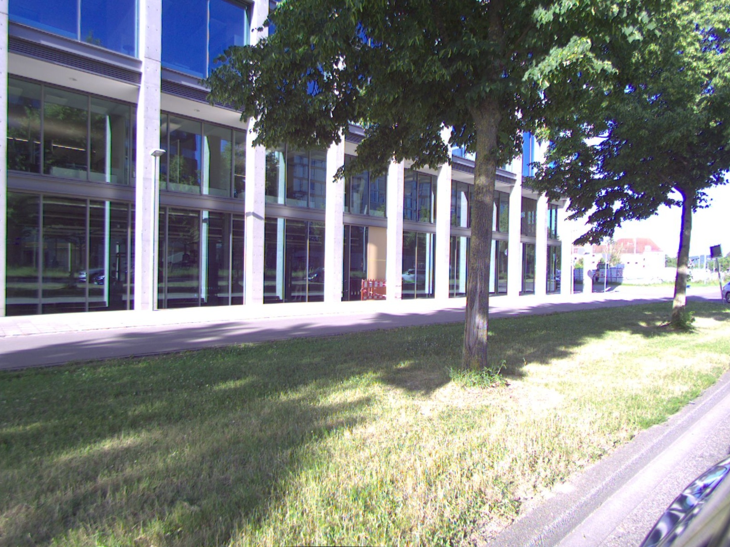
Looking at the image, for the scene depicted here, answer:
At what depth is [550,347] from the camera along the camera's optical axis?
29.1 ft

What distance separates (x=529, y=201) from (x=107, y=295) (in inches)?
1116

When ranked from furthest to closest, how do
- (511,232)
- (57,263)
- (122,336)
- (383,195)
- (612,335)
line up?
(511,232), (383,195), (57,263), (612,335), (122,336)

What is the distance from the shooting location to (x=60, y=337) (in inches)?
328

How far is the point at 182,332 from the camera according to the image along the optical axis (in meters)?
9.31

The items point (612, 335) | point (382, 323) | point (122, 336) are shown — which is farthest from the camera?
point (382, 323)

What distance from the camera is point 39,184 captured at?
1255 centimetres

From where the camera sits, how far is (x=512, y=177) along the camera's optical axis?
28.4 metres

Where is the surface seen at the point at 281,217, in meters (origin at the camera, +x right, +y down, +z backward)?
(-3.89, -2.51, -20.71)

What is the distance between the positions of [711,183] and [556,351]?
9.73 m

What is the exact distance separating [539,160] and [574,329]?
200 inches

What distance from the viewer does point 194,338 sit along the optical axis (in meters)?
8.90

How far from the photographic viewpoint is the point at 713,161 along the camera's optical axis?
1243 cm

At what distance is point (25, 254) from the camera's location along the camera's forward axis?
493 inches

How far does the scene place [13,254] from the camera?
12322 mm

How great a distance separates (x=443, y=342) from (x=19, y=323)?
9.26 meters

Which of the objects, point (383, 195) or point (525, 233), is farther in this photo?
point (525, 233)

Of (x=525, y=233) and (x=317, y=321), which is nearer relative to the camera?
(x=317, y=321)

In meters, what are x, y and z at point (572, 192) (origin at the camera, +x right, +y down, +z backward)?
(6.13, -2.33, -13.95)

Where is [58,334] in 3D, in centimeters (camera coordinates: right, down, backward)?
(-613, 118, -864)

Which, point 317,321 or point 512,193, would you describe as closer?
point 317,321

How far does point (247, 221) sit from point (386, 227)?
29.8ft

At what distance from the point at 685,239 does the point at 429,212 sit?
1430 cm
